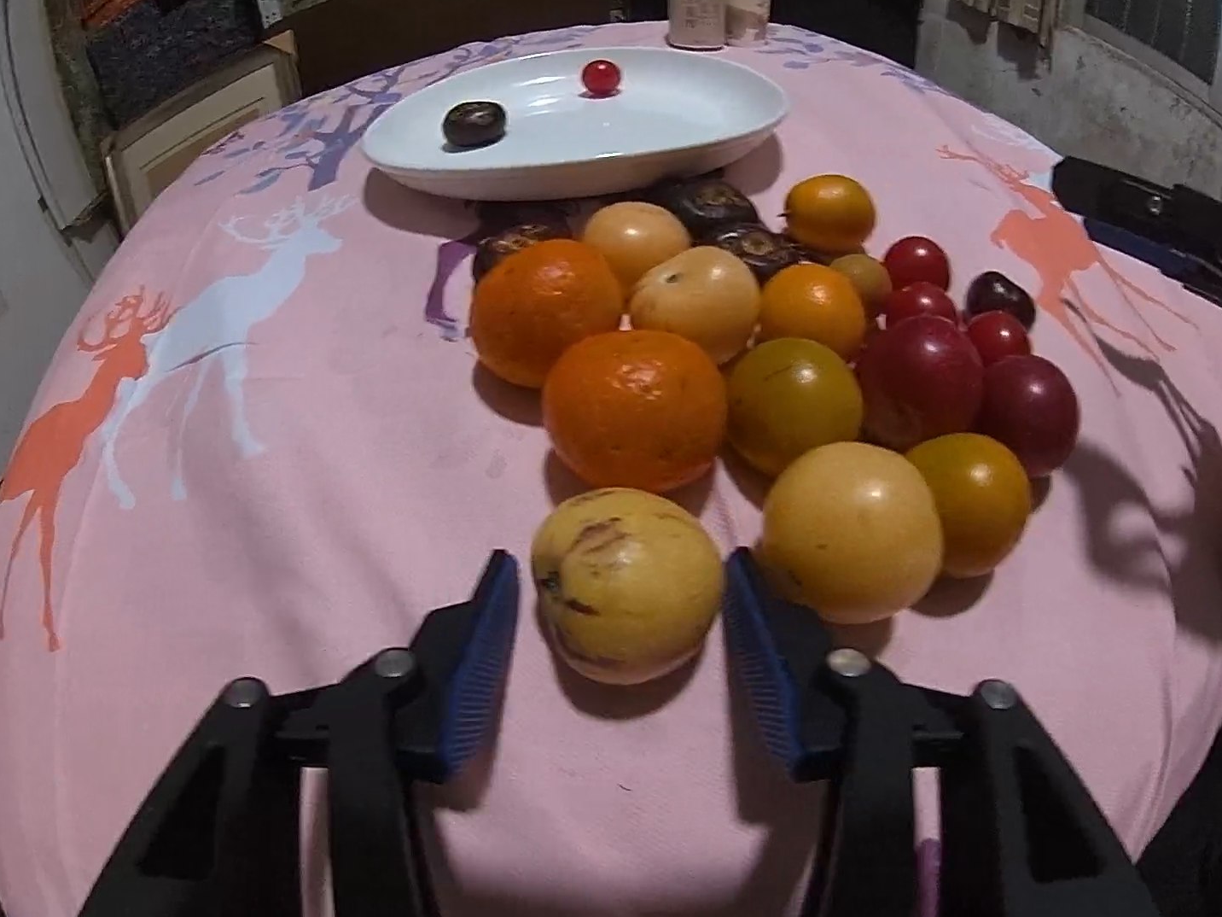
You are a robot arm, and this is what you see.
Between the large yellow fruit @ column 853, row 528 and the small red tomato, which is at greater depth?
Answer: The small red tomato
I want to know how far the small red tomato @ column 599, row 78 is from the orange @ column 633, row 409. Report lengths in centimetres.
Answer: 32.4cm
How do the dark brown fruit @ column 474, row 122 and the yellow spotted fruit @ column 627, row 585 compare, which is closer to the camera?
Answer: The yellow spotted fruit
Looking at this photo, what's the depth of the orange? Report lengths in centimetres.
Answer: 11.6cm
